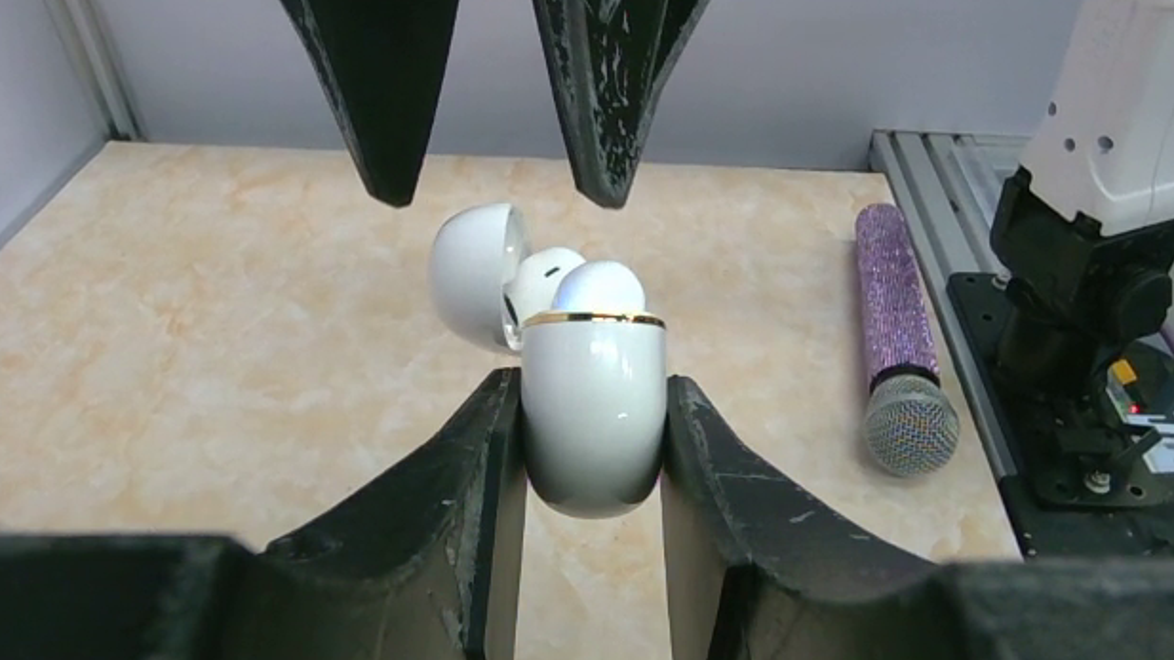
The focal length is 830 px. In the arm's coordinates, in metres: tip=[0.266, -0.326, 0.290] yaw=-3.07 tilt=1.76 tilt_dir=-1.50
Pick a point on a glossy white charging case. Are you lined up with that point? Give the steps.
Glossy white charging case: at (592, 417)
Where the gripper would land if it went straight down: (589, 397)
Error right in the image ≈ 0.001 m
Error up in the image ≈ -0.024 m
Image right, in the arm's axes = (cos(yaw), sin(yaw)) = (cos(-3.07), sin(-3.07)) = (-0.997, -0.072)
Image up, in the arm's axes = (-sin(yaw), cos(yaw)) = (0.072, -0.997)
Move = error right × image right + error up × image up = 0.001 × (-0.997, -0.072) + (-0.024) × (0.072, -0.997) = (-0.003, 0.024) m
New position = tip + move = (0.266, -0.326) + (-0.003, 0.024) = (0.263, -0.302) m
Distance to move = √((-0.003)² + 0.024²) = 0.024 m
Lined up (within 0.02 m)? 0.024 ≥ 0.02, so no
